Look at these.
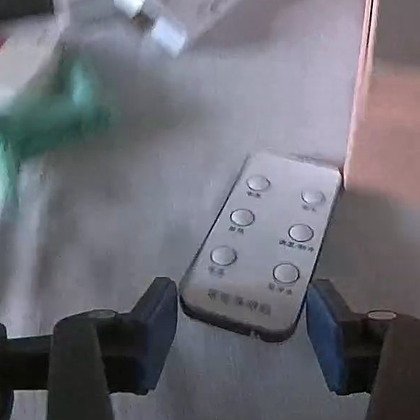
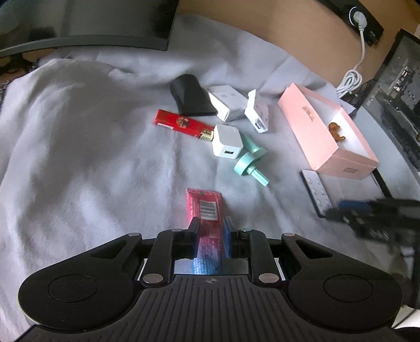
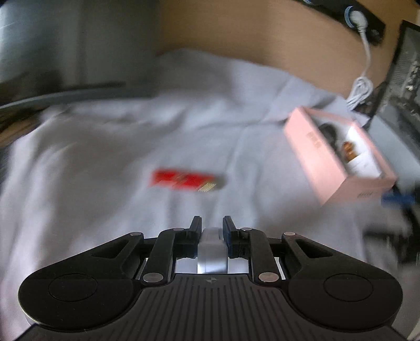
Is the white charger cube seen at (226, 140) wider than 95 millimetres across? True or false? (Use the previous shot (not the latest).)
false
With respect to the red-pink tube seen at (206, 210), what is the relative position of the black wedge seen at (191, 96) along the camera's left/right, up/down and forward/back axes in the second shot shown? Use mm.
24 millimetres left, 149 millimetres up, 79 millimetres forward
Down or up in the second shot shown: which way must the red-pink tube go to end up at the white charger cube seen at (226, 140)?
up
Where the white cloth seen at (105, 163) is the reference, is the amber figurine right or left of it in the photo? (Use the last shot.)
right
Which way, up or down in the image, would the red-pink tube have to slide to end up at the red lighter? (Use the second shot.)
up
